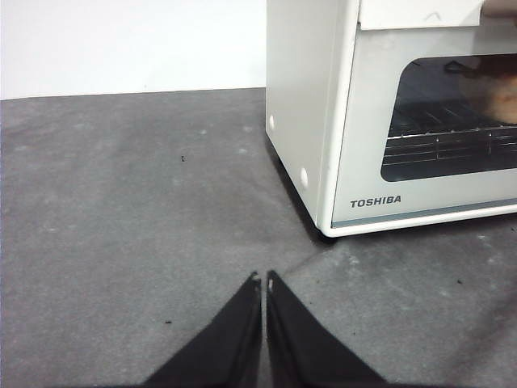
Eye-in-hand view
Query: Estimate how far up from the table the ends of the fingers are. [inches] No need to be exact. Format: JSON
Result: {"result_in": 4}
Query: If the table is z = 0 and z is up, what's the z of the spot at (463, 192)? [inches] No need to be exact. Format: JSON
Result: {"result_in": 2}
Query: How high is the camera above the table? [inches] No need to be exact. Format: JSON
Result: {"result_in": 8}
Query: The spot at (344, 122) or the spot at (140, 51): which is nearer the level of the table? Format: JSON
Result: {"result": "spot at (140, 51)"}
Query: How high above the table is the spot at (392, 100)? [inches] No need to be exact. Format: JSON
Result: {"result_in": 5}
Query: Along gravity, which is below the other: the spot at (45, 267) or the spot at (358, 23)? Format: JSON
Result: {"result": "spot at (45, 267)"}
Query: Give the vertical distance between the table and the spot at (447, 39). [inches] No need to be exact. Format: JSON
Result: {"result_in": 7}
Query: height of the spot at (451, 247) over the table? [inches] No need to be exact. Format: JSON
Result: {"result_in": 0}
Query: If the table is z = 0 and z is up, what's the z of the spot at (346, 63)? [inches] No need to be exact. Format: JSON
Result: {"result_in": 6}
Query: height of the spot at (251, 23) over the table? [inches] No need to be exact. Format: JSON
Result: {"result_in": 4}
